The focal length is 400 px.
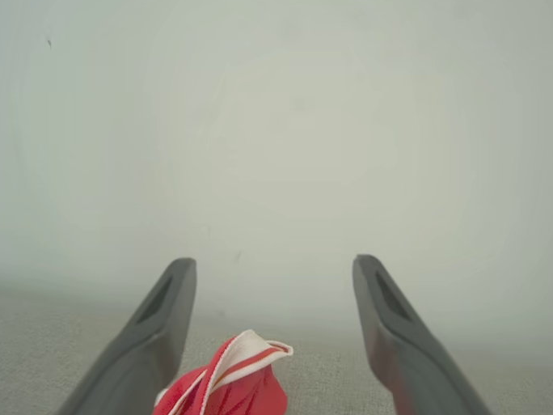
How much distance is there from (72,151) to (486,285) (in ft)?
1.647

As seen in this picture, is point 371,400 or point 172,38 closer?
point 371,400

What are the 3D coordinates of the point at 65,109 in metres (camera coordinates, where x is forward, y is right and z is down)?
(0.469, -0.239, -0.110)

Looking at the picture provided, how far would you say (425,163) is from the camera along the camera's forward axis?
393mm

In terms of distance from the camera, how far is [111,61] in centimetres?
43.8

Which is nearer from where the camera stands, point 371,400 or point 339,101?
point 371,400

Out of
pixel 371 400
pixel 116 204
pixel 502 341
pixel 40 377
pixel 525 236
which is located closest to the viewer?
pixel 371 400

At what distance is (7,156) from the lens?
50.9 centimetres

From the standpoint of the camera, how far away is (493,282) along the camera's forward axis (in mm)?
415

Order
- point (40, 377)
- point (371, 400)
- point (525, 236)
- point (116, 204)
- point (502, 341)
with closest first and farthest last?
1. point (371, 400)
2. point (40, 377)
3. point (525, 236)
4. point (502, 341)
5. point (116, 204)

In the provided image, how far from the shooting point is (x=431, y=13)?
1.163ft

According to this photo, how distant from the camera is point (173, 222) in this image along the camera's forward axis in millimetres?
485

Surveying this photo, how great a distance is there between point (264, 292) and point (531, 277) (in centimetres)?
30.2

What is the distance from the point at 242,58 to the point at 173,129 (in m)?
0.107

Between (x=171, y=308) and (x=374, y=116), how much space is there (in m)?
0.343

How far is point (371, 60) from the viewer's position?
0.377 metres

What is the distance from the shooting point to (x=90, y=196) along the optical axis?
0.501m

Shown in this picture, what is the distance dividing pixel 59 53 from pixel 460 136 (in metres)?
0.425

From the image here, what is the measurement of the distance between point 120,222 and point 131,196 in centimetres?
4.3

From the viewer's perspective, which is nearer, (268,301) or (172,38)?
(172,38)

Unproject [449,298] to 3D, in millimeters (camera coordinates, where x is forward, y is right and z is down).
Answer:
(433, 197, 102)

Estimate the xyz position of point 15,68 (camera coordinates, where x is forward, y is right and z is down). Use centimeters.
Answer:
(46.7, -29.3, -15.6)

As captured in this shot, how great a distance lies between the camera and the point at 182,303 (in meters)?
0.096
